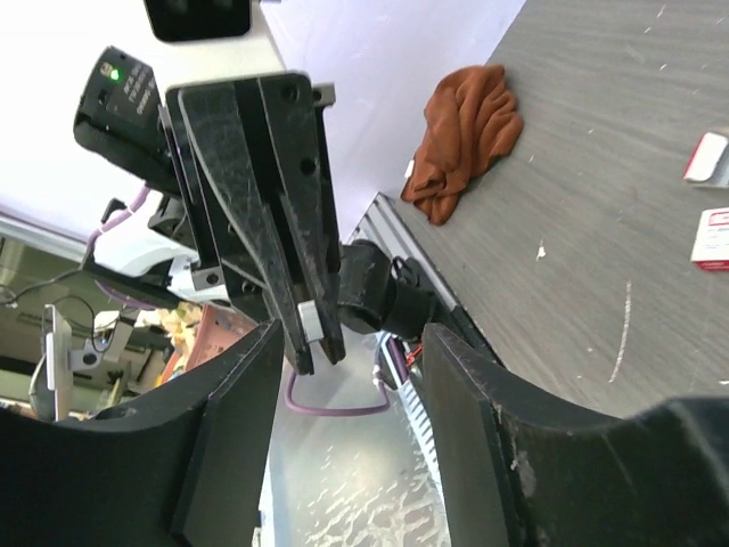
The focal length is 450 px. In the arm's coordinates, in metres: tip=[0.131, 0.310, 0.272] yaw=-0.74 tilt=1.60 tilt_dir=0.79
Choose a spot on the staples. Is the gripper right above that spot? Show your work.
Staples: pixel (306, 323)
Going straight down, the gripper lands at: (717, 480)
Offset right in the picture ≈ -0.017 m
Offset up in the picture ≈ 0.011 m
Picture right, in the arm's axes = (cos(yaw), sin(yaw)) = (cos(-0.74), sin(-0.74)) = (0.738, -0.674)
Picture up, in the arm's axes = (-sin(yaw), cos(yaw)) = (0.674, 0.738)
Move = offset right × picture right + offset up × picture up = -0.017 × (0.738, -0.674) + 0.011 × (0.674, 0.738) = (-0.005, 0.020) m
Goal = tip + move = (0.131, 0.310) + (-0.005, 0.020) = (0.126, 0.330) m
Distance to move = √((-0.005)² + 0.020²) = 0.021 m
Lined up (within 0.02 m)? 0.021 ≥ 0.02, so no
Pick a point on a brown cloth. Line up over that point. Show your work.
Brown cloth: pixel (467, 137)
Going straight down, the gripper lands at: (717, 480)
Offset right in the picture ≈ -0.052 m
Offset up in the picture ≈ 0.393 m
Picture right, in the arm's axes = (cos(yaw), sin(yaw)) = (cos(-0.74), sin(-0.74)) = (0.738, -0.674)
Picture up, in the arm's axes = (-sin(yaw), cos(yaw)) = (0.674, 0.738)
Move = offset right × picture right + offset up × picture up = -0.052 × (0.738, -0.674) + 0.393 × (0.674, 0.738) = (0.227, 0.325) m
Goal = tip + move = (0.131, 0.310) + (0.227, 0.325) = (0.358, 0.635) m
Distance to move = √(0.227² + 0.325²) = 0.396 m
Lined up to begin with (within 0.02 m)? 0.396 ≥ 0.02, so no
